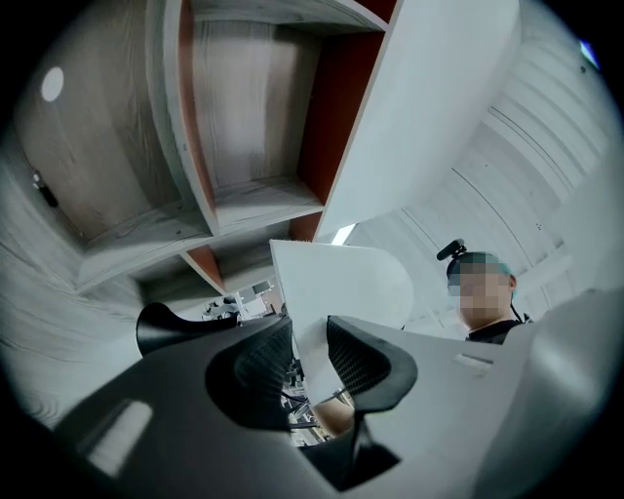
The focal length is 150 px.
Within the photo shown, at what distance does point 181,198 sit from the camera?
220 millimetres

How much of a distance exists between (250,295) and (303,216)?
209.3 centimetres

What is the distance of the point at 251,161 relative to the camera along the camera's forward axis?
0.853ft

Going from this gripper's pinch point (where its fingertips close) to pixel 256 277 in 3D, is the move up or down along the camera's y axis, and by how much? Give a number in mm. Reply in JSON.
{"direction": "down", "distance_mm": 42}

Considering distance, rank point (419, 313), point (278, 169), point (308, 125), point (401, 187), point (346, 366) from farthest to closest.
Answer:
point (419, 313)
point (401, 187)
point (278, 169)
point (308, 125)
point (346, 366)

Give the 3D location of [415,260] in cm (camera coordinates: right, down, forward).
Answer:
(128.2, 17.2, 160.6)

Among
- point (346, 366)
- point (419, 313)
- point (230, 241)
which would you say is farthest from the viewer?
point (419, 313)

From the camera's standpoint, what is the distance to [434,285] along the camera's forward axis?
1.456 m

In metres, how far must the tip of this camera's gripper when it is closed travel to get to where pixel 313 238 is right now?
0.282

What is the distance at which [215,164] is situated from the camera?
8.83 inches

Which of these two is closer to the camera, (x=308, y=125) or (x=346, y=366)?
(x=346, y=366)

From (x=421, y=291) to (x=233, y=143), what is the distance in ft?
7.386

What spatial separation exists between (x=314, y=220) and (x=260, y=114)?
24.2 cm

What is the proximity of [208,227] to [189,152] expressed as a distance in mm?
127

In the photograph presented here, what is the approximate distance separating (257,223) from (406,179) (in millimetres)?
828

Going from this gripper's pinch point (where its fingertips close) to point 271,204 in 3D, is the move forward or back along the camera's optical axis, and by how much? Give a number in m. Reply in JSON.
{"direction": "forward", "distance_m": 0.155}

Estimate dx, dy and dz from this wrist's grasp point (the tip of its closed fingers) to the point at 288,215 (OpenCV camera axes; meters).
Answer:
(-0.052, -0.110, 0.154)

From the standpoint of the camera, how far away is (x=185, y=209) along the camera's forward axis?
8.49 inches

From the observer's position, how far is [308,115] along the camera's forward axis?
0.232 m

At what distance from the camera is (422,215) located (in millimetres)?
1377

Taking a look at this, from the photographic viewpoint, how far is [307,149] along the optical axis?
10.85 inches

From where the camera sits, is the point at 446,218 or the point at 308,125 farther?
the point at 446,218

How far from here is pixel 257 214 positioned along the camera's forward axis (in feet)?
0.798

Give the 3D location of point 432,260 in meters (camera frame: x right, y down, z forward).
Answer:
(1.377, 0.160, 1.416)

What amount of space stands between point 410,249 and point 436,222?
1.502ft

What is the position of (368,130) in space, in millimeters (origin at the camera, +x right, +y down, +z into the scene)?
(157, -330, 337)
